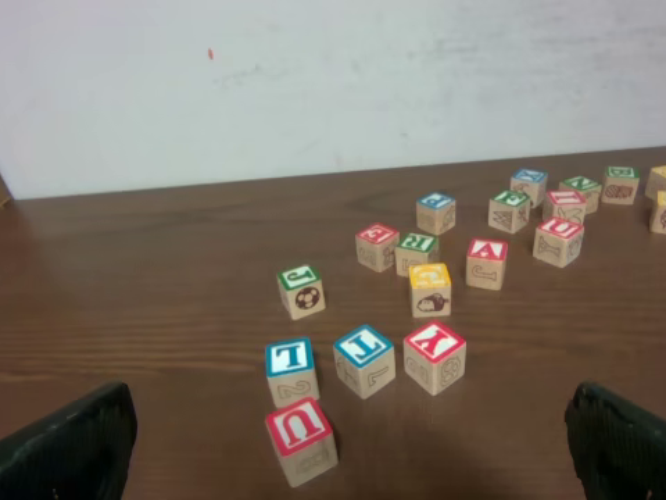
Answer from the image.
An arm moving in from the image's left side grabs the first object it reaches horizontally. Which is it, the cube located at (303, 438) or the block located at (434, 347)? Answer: the cube
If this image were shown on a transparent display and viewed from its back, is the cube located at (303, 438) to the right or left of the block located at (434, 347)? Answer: right
